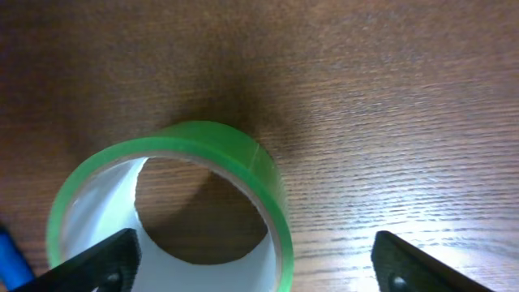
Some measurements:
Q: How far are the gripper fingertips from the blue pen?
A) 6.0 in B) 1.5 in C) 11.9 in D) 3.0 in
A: A
